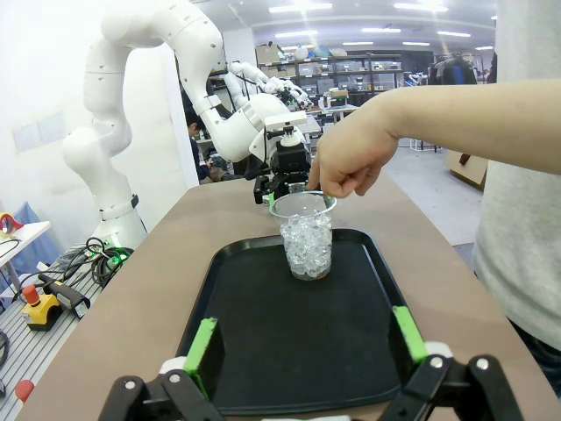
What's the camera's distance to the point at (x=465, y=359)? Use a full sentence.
The camera sees the point at (x=465, y=359) at a depth of 248 mm.
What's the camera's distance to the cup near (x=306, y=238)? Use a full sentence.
The camera sees the cup near (x=306, y=238) at a depth of 387 mm.
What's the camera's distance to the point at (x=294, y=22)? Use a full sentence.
The camera sees the point at (x=294, y=22) at a depth of 5058 mm.
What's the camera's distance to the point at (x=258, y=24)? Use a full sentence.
The camera sees the point at (x=258, y=24) at a depth of 5121 mm.
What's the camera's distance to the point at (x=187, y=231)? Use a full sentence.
The camera sees the point at (x=187, y=231) at a depth of 660 mm.
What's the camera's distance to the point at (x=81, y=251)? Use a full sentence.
The camera sees the point at (x=81, y=251) at a depth of 889 mm.
